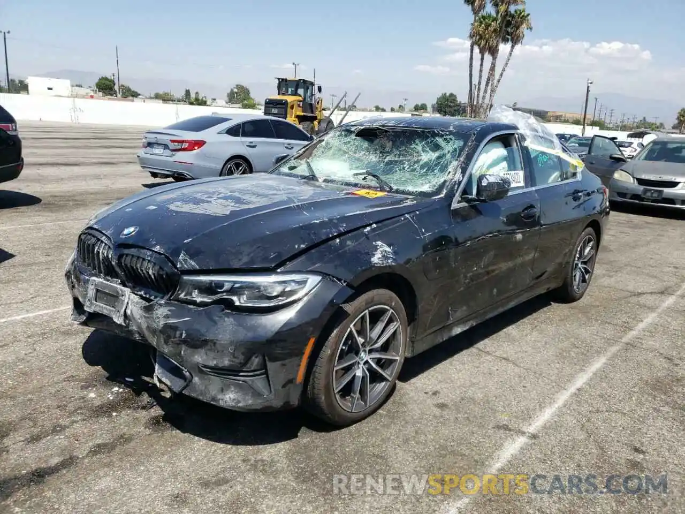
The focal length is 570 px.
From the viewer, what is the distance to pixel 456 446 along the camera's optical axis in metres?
3.10

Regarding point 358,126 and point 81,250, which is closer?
point 81,250

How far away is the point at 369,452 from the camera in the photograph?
2984mm

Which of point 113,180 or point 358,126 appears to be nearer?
point 358,126

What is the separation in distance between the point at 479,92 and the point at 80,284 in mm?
43672

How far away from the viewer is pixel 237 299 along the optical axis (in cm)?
273

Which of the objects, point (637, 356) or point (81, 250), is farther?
point (637, 356)

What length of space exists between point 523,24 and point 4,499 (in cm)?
4358

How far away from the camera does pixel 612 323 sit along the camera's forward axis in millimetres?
5227

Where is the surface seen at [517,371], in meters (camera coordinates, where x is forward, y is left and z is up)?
(4.09, -1.26, -0.82)

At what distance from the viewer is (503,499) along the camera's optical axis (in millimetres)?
2713

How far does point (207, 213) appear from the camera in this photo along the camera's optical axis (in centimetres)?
324

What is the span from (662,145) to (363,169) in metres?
10.8

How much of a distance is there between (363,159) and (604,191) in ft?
9.94

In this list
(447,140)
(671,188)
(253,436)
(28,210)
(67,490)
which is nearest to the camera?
(67,490)

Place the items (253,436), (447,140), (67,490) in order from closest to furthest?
(67,490) < (253,436) < (447,140)

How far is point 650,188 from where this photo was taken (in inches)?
449

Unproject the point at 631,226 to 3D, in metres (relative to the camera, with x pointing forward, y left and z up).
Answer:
(10.55, -5.35, 0.57)

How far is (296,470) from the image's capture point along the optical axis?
9.18 feet

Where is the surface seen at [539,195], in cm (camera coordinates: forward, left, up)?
(466, -161, 51)

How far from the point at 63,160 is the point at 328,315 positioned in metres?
15.1

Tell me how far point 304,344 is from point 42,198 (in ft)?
28.8

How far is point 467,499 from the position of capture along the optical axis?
2689mm
